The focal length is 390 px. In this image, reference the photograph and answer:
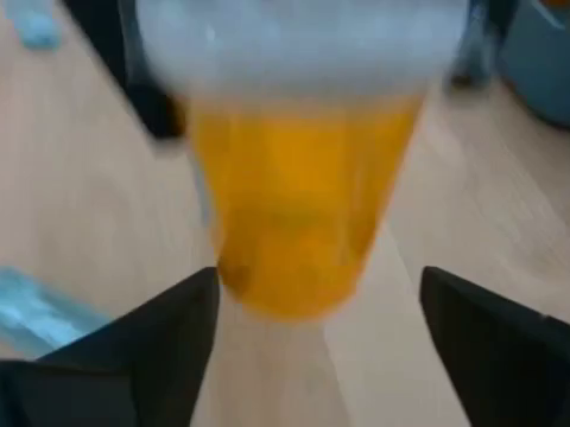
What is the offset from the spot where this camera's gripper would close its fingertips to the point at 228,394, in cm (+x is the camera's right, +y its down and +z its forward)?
(-3.1, 4.9, 3.5)

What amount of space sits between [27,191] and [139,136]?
0.06 metres

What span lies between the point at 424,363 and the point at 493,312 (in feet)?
0.31

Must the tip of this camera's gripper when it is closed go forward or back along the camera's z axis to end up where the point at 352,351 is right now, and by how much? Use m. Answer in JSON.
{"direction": "forward", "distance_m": 0.048}

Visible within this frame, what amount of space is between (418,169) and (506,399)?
15.6 centimetres

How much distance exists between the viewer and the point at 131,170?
194mm

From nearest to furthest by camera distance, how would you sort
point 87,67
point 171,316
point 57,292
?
point 171,316 < point 57,292 < point 87,67

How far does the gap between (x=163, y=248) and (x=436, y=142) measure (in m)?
0.16

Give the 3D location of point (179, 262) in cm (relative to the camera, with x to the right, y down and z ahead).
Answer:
(-4.7, 2.2, 17.0)

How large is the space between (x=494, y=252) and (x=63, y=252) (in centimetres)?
20.1

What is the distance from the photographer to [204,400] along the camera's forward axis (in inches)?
5.60

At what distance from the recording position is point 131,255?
0.17 meters

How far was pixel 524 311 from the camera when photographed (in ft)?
0.25

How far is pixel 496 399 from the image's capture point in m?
0.07

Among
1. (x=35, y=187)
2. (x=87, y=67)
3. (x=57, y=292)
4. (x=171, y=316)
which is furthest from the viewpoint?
(x=87, y=67)

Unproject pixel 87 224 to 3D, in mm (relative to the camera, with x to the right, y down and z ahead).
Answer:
(-91, 5, 176)

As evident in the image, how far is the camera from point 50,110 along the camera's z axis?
210 millimetres

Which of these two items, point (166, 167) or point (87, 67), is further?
point (87, 67)

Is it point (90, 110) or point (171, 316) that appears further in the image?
point (90, 110)

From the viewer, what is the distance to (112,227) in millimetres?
176

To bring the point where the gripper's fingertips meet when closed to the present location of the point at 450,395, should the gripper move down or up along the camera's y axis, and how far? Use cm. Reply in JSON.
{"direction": "down", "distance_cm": 5.3}

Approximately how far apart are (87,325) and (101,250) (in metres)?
0.04

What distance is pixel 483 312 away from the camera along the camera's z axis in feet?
0.25

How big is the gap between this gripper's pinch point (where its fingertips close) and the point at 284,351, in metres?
0.06

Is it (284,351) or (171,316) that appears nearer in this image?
(171,316)

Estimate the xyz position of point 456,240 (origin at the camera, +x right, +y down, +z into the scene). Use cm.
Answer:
(8.5, 1.3, 19.0)

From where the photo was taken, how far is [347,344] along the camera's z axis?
0.519 feet
